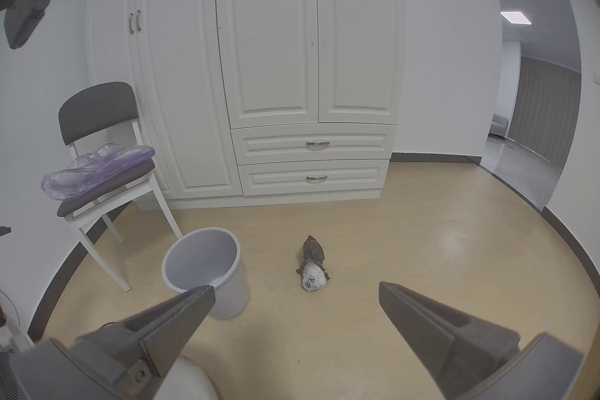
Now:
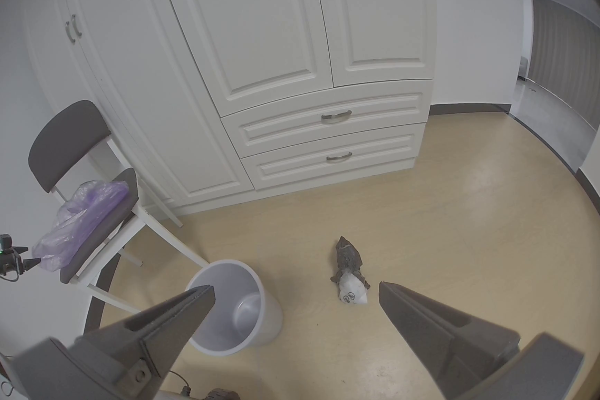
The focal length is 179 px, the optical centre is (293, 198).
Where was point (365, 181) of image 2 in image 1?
[337, 204]
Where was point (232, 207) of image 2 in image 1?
[220, 209]
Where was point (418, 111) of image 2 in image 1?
[383, 149]
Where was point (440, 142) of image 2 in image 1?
[407, 182]
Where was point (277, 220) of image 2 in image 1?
[257, 223]
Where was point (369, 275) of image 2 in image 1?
[331, 270]
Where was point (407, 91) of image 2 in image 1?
[374, 132]
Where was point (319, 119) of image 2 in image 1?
[305, 144]
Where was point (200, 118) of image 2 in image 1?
[215, 126]
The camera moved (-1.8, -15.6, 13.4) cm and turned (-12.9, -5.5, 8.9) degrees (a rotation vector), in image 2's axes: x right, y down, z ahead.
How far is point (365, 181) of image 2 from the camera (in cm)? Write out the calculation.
Same point in image 1: (337, 204)
Lens distortion: small
Corrected for the turn = (337, 204) rotated by (12.9, 5.5, -8.9) degrees = (354, 154)
Shift in y = 154 − 181 = -27 px
Pixels from centre = 154 − 198 = -44 px
Depth = (focal length × move down − pixels from centre × move ahead) ÷ shift = (179 × (-15.6) − (-44) × 13.4) ÷ (-27) = (-2792.4 − (-589.6)) ÷ (-27) = -2202.8 ÷ (-27) = 81.6 cm
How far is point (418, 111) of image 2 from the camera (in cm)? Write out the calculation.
Same point in image 1: (383, 149)
Lens distortion: too large to triangulate
Depth ≈ 57.8 cm
